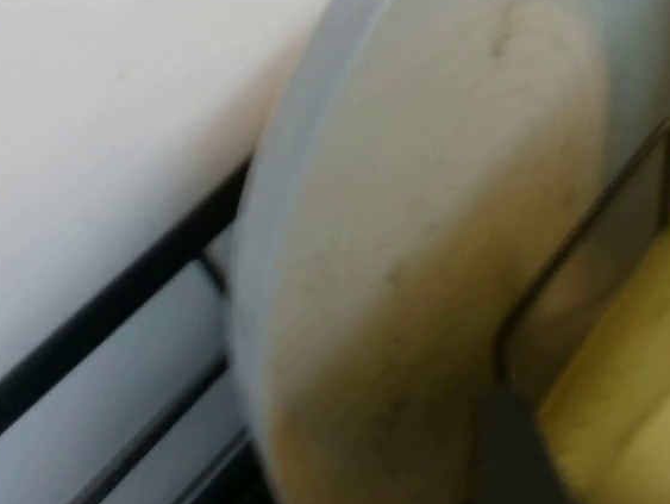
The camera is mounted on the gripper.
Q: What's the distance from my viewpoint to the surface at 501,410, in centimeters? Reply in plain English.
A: In camera coordinates, the surface at 501,410 has a depth of 10.2 centimeters.
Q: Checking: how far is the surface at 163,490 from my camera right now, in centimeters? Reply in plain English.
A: Relative to the camera, the surface at 163,490 sits at a depth of 29.0 centimeters.
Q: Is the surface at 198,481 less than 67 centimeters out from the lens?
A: yes
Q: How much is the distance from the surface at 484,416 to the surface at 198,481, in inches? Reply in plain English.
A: Between the surface at 484,416 and the surface at 198,481, the distance is 8.9 inches.
